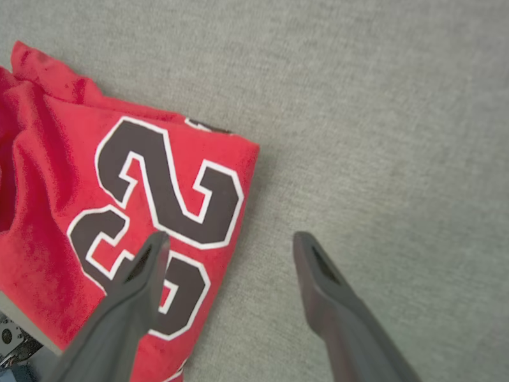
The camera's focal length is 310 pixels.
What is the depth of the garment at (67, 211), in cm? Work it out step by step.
Actual size ≈ 13.5 cm
Edges: (24, 313), (116, 99)
Size in the image = sqrt((116 - 24)^2 + (313 - 99)^2) = 233 px
Depth = focal length * actual size / size in the image = 310 * 13.5 / 233 = 18.0 cm
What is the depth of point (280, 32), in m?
0.171
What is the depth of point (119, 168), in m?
0.164
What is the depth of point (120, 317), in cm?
7.5
